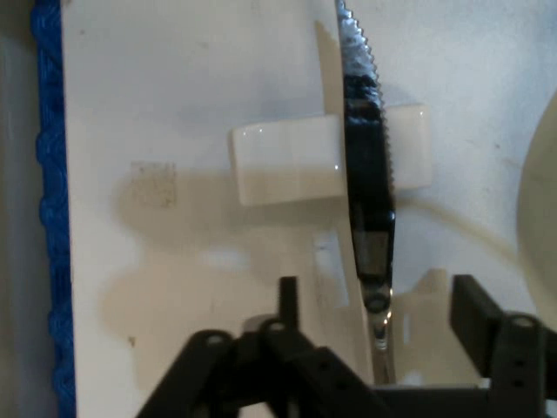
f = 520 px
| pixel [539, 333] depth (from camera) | 12.6 cm |
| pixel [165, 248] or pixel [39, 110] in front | pixel [165, 248] |
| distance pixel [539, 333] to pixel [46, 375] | 46.6 cm |
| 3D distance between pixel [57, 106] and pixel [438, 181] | 35.5 cm |
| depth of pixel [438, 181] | 20.9 cm |
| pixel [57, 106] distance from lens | 45.0 cm |
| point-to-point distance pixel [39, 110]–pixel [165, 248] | 30.3 cm |
